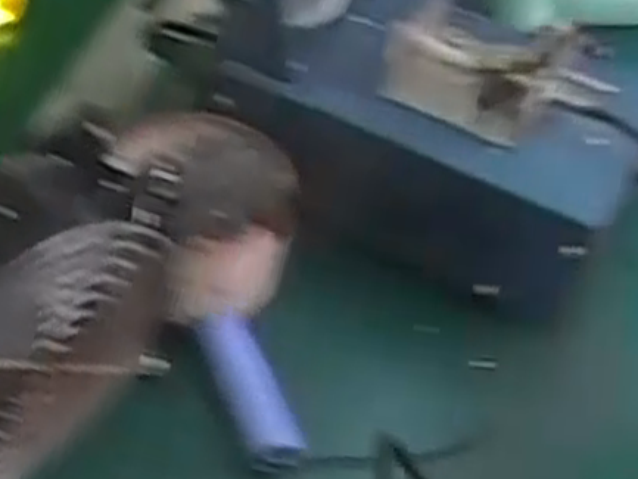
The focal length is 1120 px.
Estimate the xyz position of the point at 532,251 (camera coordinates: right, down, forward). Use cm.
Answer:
(8.7, 0.5, 46.0)

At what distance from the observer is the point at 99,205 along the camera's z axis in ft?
1.18

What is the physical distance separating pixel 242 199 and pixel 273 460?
122 mm

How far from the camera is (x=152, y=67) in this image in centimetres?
52.3

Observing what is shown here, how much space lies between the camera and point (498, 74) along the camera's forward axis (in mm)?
480

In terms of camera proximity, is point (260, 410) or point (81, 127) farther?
point (260, 410)

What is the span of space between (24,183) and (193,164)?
14.2 cm

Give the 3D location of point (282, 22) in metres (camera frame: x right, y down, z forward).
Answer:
(-0.016, -0.094, 0.485)

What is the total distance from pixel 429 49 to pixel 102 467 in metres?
0.23

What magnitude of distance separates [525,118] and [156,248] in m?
0.17

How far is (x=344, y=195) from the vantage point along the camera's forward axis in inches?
18.70

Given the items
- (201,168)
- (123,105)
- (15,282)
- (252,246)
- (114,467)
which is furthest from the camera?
(123,105)

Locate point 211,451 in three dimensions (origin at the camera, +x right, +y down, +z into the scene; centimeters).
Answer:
(-4.0, 7.9, 41.5)

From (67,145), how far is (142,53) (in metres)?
0.16

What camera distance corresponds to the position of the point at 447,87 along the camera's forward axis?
48.9 cm

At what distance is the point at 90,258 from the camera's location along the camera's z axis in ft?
1.19

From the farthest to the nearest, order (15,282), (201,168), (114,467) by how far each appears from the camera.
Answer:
1. (201,168)
2. (114,467)
3. (15,282)

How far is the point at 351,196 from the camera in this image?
474 millimetres

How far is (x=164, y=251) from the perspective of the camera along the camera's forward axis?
15.03 inches

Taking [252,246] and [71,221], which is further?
[252,246]

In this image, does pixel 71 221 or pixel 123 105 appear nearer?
pixel 71 221

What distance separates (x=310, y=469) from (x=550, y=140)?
0.17m

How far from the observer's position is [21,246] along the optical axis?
1.136 ft
